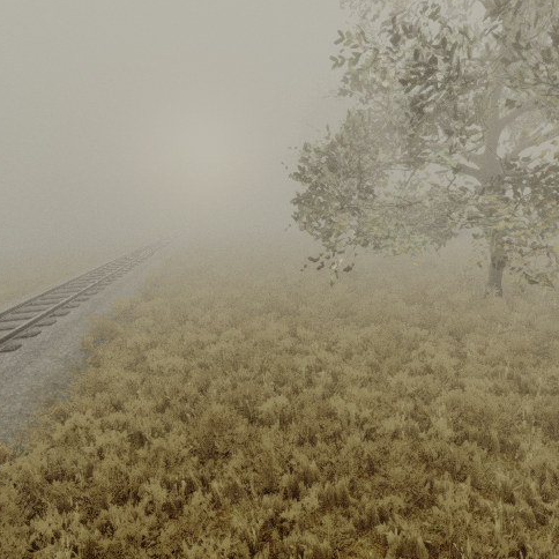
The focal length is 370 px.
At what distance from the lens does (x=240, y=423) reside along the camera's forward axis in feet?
16.8

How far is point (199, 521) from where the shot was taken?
168 inches

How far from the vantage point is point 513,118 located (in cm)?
1125

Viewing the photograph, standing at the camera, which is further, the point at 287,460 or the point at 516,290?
the point at 516,290

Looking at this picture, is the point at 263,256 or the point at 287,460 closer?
the point at 287,460

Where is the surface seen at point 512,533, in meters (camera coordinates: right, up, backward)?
(2.36, -2.57, -3.45)

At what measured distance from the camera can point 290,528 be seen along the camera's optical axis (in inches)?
164

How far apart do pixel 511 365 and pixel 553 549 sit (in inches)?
186

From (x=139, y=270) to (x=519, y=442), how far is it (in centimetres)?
2087

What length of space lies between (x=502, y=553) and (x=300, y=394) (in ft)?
12.3

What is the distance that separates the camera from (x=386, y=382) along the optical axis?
715 cm

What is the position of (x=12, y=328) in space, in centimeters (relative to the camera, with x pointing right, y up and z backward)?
(-766, -146, -1105)

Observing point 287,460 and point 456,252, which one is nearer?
point 287,460

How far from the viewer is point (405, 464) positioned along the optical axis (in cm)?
429

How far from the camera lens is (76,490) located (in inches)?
178

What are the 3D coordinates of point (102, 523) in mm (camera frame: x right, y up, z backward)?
(-2048, -2850, -4244)

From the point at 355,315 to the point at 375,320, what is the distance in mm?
950

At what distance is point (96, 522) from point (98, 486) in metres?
0.37

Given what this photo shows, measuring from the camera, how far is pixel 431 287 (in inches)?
577

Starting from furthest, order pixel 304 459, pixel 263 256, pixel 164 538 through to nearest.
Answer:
pixel 263 256 > pixel 304 459 > pixel 164 538

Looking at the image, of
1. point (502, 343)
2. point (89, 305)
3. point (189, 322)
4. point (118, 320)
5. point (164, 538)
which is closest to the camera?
point (164, 538)

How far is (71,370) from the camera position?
837cm
